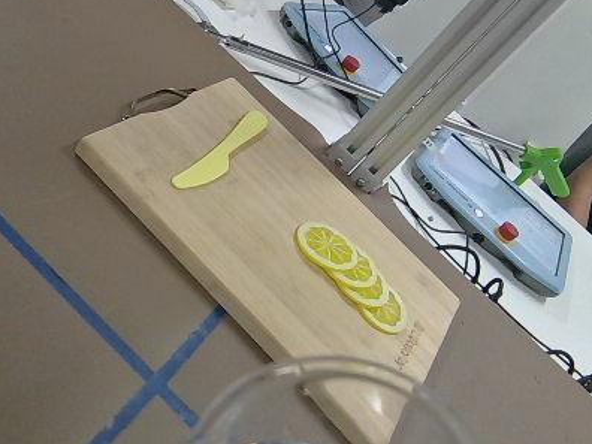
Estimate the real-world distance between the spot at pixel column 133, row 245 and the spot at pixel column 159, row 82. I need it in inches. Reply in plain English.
From the spot at pixel column 133, row 245 to the spot at pixel column 159, row 82 it is 8.5 in.
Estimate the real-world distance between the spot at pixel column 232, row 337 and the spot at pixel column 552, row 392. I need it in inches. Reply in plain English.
From the spot at pixel column 232, row 337 to the spot at pixel column 552, row 392 it is 15.4 in.
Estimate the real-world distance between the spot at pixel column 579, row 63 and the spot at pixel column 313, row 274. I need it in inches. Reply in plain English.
From the spot at pixel column 579, row 63 to the spot at pixel column 313, row 274 it is 84.8 in.
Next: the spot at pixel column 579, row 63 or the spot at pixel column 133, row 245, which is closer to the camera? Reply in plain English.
Comparing how far the spot at pixel column 579, row 63 and the spot at pixel column 133, row 245 are from the camera, the nearer is the spot at pixel column 133, row 245.
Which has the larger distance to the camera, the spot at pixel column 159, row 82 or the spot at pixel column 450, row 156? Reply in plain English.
From the camera's viewpoint, the farther of the spot at pixel column 159, row 82 and the spot at pixel column 450, row 156 is the spot at pixel column 450, row 156.
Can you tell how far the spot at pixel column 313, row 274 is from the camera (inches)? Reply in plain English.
The range from the camera to the spot at pixel column 313, row 274 is 23.3 in.
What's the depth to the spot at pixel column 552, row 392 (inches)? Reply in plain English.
Looking through the camera, the spot at pixel column 552, row 392 is about 29.1 in away.
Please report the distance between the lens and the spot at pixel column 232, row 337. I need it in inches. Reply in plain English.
Along the camera's viewing axis, the spot at pixel column 232, row 337 is 20.4 in out.
